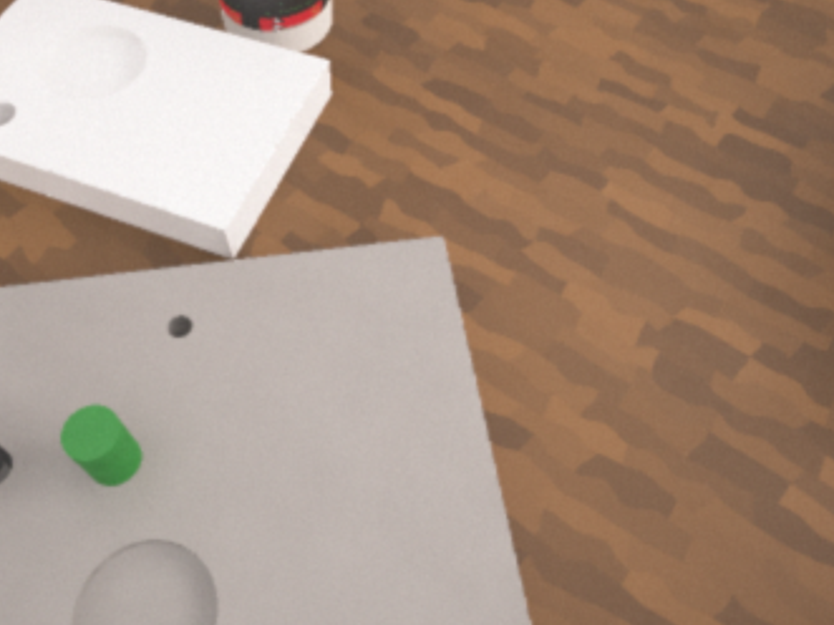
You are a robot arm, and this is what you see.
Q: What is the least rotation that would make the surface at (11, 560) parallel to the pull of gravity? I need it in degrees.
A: 90
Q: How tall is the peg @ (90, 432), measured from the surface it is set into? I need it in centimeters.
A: 2.5
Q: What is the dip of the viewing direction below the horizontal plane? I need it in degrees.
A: 60
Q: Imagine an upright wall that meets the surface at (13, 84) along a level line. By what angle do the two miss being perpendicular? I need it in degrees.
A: 0
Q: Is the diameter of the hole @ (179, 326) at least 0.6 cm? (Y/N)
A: Y
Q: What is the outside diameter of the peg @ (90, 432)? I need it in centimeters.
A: 1.8
